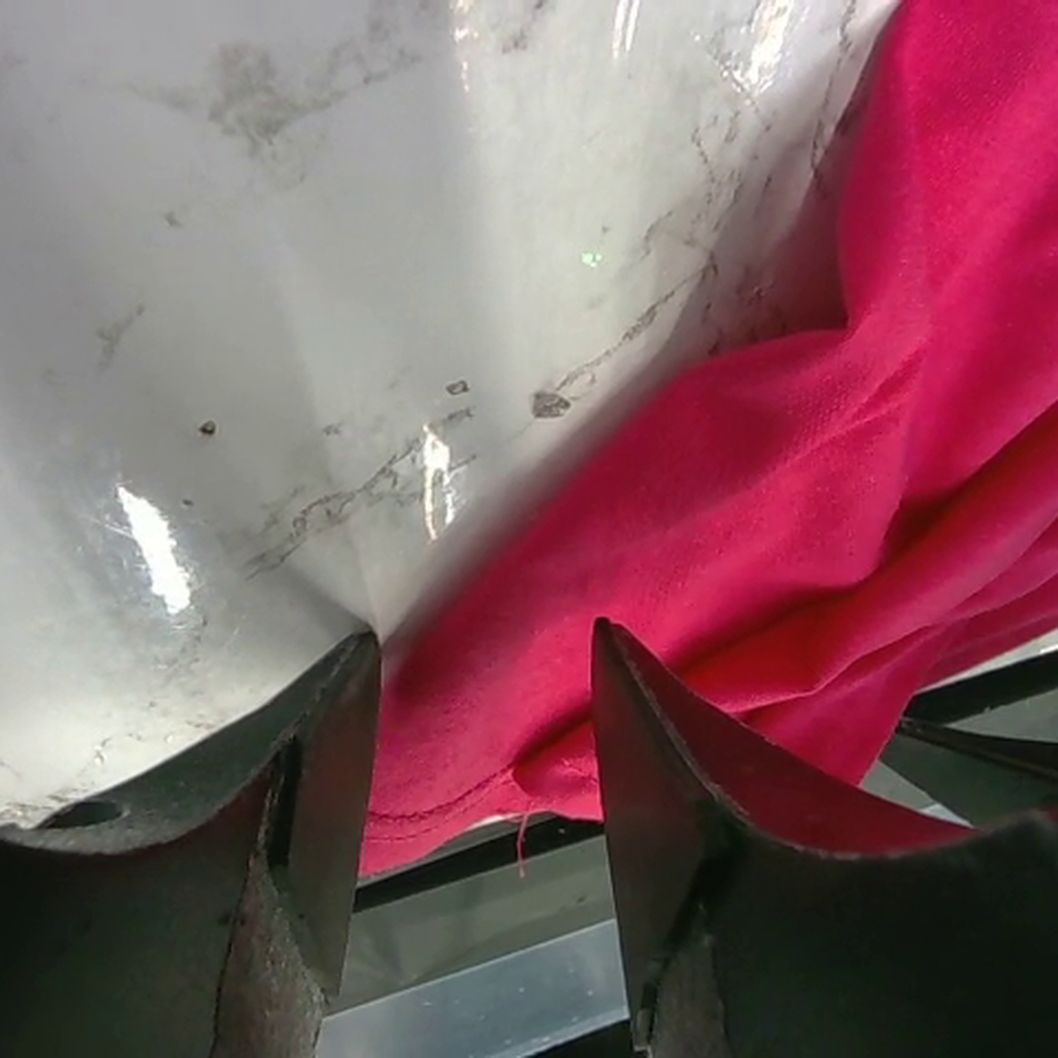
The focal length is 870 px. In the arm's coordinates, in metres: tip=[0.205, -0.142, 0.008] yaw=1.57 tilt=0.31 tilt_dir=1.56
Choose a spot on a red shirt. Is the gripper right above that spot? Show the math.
Red shirt: pixel (915, 441)
Where the gripper would land: (479, 640)
Error right in the image ≈ 0.077 m
Error up in the image ≈ 0.024 m
Image right, in the arm's axes = (cos(yaw), sin(yaw)) = (cos(1.57), sin(1.57)) = (0.001, 1.000)
Image up, in the arm's axes = (-sin(yaw), cos(yaw)) = (-1.000, 0.001)
Move = error right × image right + error up × image up = 0.077 × (0.001, 1.000) + 0.024 × (-1.000, 0.001) = (-0.024, 0.077) m
Goal = tip + move = (0.205, -0.142) + (-0.024, 0.077) = (0.181, -0.065) m
Distance to move = √((-0.024)² + 0.077²) = 0.081 m
Lined up (within 0.02 m)? 0.081 ≥ 0.02, so no
